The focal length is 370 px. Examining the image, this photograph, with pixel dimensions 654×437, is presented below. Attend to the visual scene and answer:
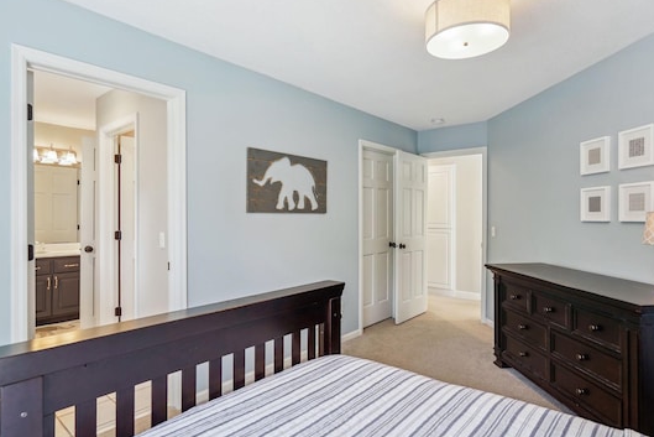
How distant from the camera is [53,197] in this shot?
4.90m

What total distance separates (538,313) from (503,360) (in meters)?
0.70

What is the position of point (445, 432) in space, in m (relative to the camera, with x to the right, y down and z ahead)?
(0.34, 0.60, 1.01)

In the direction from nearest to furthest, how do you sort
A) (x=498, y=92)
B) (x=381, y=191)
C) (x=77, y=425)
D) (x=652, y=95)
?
(x=77, y=425), (x=652, y=95), (x=498, y=92), (x=381, y=191)

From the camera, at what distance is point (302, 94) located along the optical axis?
3.32 m

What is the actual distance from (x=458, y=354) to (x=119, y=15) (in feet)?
11.9

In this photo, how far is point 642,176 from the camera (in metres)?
2.32

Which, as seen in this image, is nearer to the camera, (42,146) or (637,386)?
(637,386)

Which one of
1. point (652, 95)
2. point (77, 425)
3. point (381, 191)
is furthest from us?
point (381, 191)

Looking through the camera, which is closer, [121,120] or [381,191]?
[121,120]

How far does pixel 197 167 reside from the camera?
258 cm

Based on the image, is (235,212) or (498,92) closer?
(235,212)

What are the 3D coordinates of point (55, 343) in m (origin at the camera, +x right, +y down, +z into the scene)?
(-0.72, 0.33, 1.00)

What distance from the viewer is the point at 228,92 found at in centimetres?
276

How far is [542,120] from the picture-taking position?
3307mm

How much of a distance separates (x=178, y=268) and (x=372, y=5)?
199cm

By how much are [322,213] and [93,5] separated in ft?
7.18

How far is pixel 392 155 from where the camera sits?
4.57 m

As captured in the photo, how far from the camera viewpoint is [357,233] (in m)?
3.91

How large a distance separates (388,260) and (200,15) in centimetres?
329

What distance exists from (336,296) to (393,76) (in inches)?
78.6

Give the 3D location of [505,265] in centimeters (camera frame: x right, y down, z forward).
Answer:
(155, 41, 312)

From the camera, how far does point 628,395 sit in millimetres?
1812
